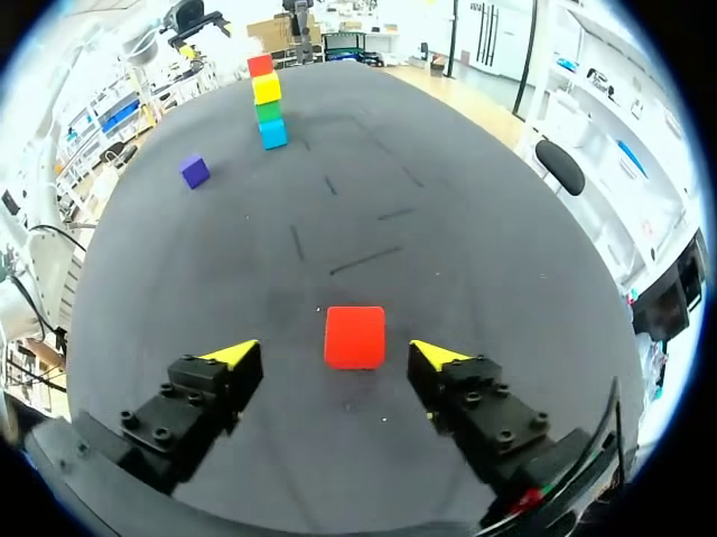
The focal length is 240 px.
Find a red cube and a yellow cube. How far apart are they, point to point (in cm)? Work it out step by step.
Red cube: at (354, 344), depth: about 11.2 cm
Yellow cube: at (267, 88), depth: about 21.2 cm
Difference across the image: about 26.0 cm
Depth difference = 21.2 - 11.2 = 10.0 cm
Total distance = sqrt(difference across the image^2 + depth difference^2) = sqrt(26.0^2 + 10.0^2) = 27.9 cm
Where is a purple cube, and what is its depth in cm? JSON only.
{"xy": [195, 172], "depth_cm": 22.8}
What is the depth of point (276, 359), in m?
0.136
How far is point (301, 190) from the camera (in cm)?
21.7
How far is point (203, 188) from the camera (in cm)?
23.5
